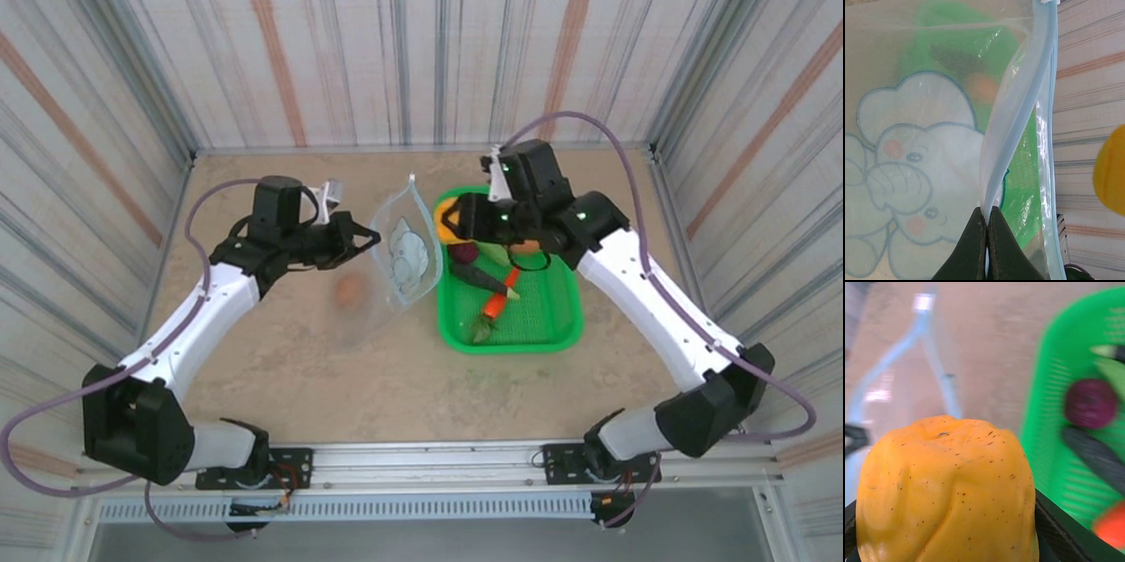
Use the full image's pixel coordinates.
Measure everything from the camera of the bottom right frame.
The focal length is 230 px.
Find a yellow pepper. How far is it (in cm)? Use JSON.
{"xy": [945, 493], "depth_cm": 6.5}
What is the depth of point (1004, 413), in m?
0.390
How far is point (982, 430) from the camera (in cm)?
8.8
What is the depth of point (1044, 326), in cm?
38.2
